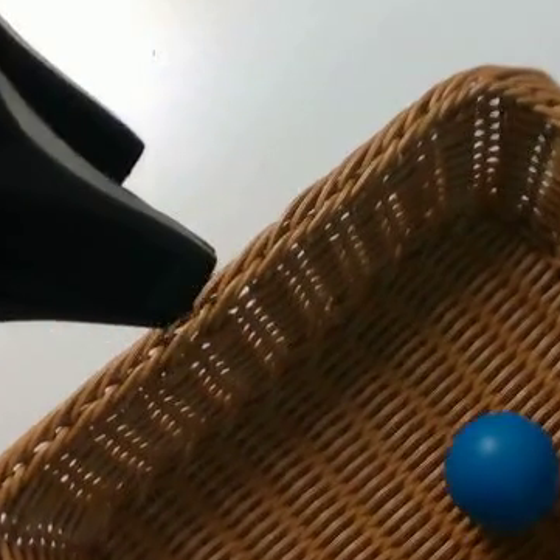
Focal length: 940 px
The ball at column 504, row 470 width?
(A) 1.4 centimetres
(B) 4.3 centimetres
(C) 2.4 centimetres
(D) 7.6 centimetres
B
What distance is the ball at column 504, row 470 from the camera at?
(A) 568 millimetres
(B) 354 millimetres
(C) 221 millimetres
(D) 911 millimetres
B
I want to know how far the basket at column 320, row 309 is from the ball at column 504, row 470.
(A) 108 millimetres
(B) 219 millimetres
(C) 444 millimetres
A
